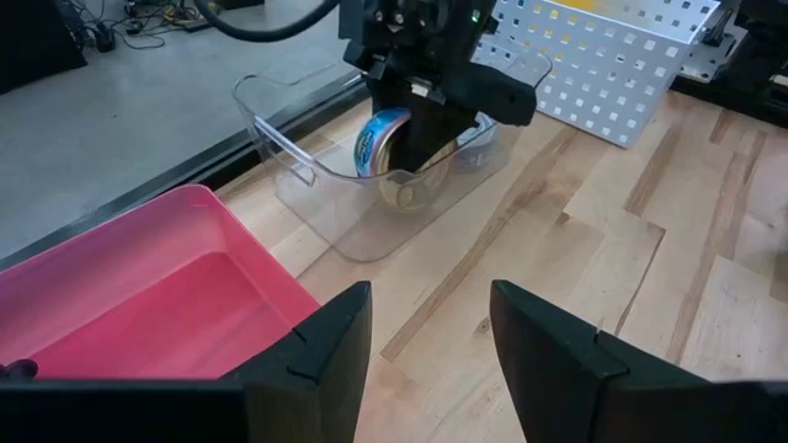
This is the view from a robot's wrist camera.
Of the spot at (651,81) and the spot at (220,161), the spot at (651,81) is higher.
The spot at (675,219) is 0 cm above the work surface.
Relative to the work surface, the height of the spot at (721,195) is 0 cm.
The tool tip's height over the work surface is 18 cm.
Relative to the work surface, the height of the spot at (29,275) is 6 cm.
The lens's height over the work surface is 28 cm.
